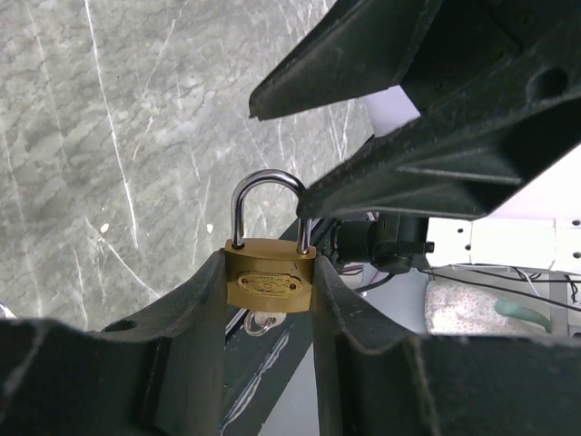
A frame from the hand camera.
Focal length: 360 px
Determine whether the spot at pixel 280,92 or the spot at pixel 103,110 is closer to the camera. Use a full sentence.
Between the spot at pixel 280,92 and the spot at pixel 103,110, the one more in the foreground is the spot at pixel 280,92.
How far are the spot at pixel 192,64 and the spot at pixel 280,92 from each other? Use a full sentence.
A string stretched from the spot at pixel 192,64 to the spot at pixel 280,92 would measure 26.3 cm.
Which is further off, the spot at pixel 95,203 or the spot at pixel 252,396? Use a full sentence.
In terms of distance to the camera, between the spot at pixel 95,203 and the spot at pixel 252,396 the larger belongs to the spot at pixel 252,396.
Please verify whether the lens is less than 60 cm from the spot at pixel 290,387. (yes/no)
yes
